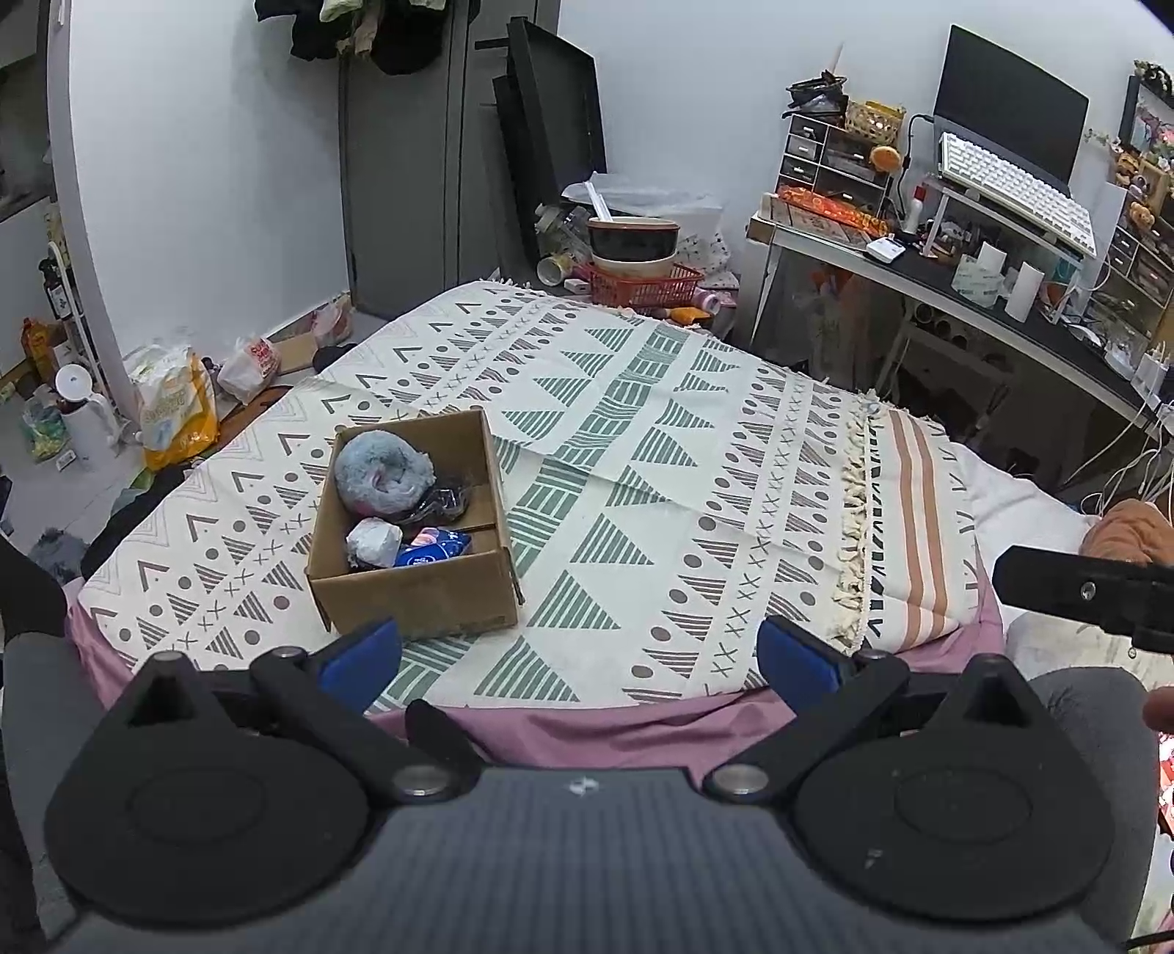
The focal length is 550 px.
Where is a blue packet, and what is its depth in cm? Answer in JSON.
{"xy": [434, 544], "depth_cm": 48.2}
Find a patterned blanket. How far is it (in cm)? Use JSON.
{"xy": [690, 488], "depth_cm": 60.2}
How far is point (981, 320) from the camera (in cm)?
64.6
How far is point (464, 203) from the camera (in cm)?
142.9
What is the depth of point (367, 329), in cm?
173.4
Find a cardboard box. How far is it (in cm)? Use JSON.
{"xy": [462, 594], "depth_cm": 40.3}
